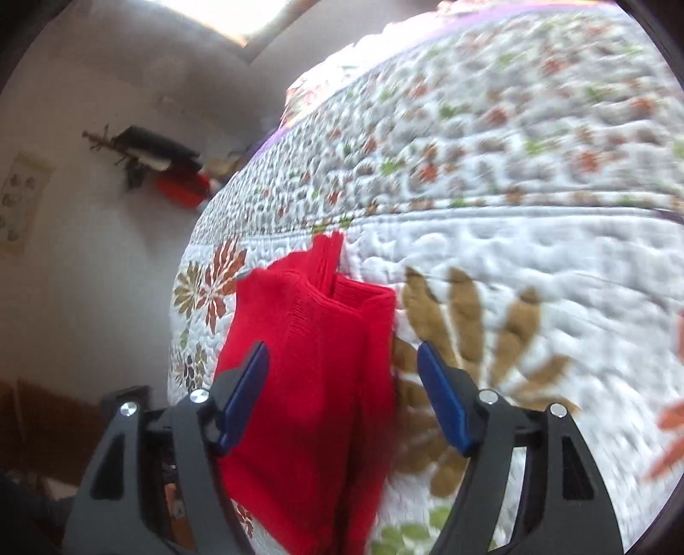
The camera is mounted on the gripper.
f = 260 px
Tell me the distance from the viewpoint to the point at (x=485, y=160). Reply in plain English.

The point at (x=485, y=160) sits about 14.3 cm away.

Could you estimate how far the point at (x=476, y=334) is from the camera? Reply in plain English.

Around 14.1 cm.

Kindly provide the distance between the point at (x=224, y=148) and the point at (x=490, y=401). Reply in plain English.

About 289.7 cm apart.

